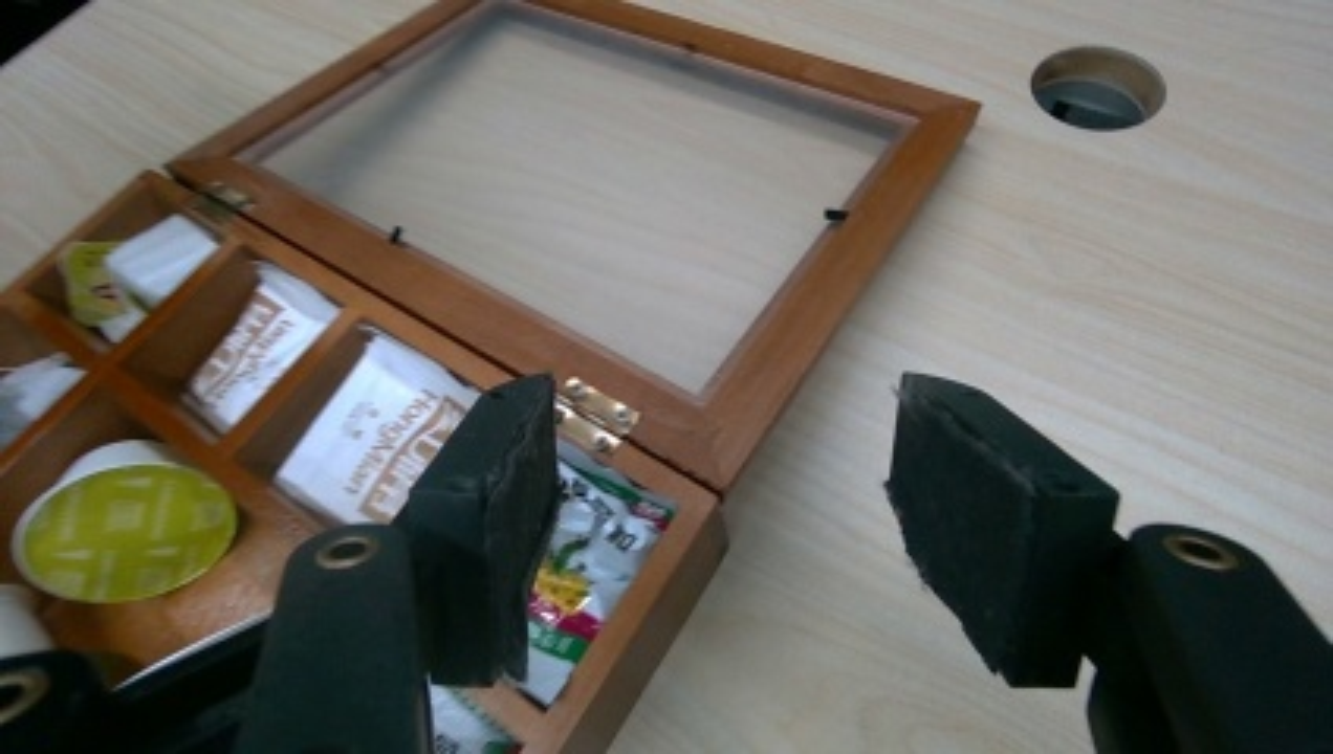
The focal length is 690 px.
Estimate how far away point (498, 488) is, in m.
0.07
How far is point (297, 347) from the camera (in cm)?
22.8
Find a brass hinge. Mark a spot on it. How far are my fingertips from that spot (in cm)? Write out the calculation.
Where the fingertips would meet: pixel (719, 416), depth ≈ 11.2 cm
Brass hinge: pixel (595, 419), depth ≈ 18.3 cm
Forward = object depth - fingertip depth = 18.3 - 11.2 = 7.1 cm
Right of the fingertips ≈ -2.7 cm
Down from the fingertips ≈ 0.5 cm
Straight-line distance = √(forward² + right² + down²) = √(7.1² + (-2.7)² + 0.5²) = 7.6 cm
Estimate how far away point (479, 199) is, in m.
0.30
